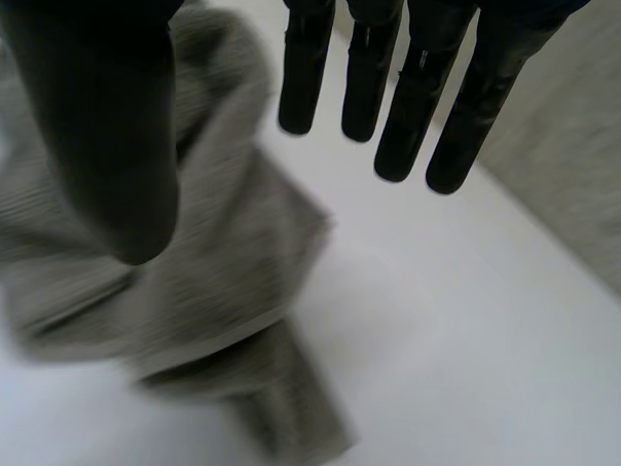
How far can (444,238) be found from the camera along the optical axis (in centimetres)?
52.0

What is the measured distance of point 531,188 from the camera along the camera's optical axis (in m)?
0.652

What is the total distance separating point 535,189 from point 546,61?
0.194 m

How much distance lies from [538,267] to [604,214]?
0.139m

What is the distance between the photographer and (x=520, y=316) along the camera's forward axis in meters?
0.475

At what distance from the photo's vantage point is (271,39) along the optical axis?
26.46 inches

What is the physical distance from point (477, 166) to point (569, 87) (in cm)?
16.8

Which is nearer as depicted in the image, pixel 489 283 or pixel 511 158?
pixel 489 283

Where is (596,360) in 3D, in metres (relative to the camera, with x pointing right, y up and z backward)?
(0.328, -0.146, -0.466)

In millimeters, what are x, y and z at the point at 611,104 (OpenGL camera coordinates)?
(417, 178, -561)

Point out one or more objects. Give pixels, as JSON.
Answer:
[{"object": "table", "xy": [441, 346]}]

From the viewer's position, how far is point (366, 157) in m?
0.553

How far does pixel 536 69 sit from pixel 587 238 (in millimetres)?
268

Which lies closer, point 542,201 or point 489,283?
point 489,283

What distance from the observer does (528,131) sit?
0.640 m

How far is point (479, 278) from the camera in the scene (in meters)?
0.497

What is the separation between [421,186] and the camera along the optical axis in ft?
1.854
